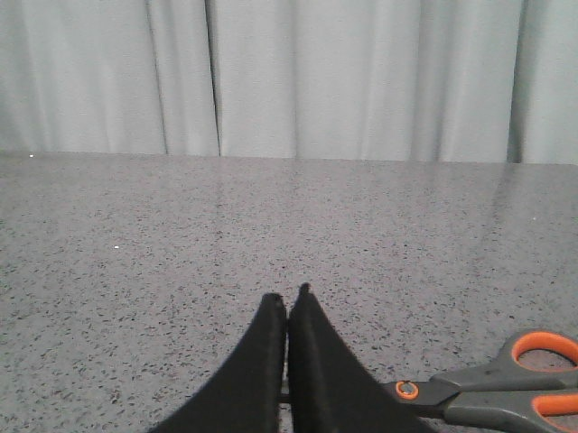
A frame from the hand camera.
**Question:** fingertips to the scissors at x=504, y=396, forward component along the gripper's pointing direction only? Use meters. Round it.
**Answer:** 0.07 meters

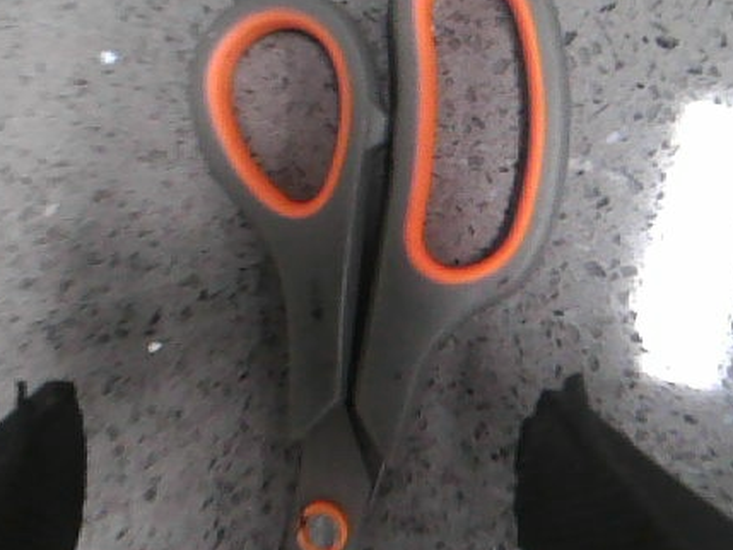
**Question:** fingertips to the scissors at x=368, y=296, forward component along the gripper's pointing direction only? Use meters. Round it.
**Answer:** 0.06 meters

